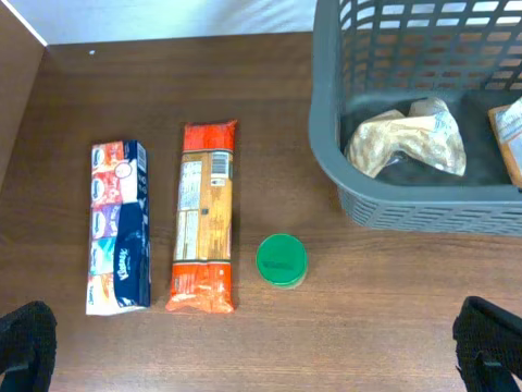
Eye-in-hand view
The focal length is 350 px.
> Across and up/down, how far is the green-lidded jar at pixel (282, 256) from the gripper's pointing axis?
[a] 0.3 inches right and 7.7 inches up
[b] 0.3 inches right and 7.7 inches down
b
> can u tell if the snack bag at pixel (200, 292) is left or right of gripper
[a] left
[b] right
a
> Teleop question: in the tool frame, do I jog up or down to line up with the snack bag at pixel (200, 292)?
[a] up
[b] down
b
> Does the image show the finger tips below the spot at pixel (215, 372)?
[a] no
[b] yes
a
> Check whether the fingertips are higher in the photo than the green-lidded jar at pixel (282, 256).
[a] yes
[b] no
b
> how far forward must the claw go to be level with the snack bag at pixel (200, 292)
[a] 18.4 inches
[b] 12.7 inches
b
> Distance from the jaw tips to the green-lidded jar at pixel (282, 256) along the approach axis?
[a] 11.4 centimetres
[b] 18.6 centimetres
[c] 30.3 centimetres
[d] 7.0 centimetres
c
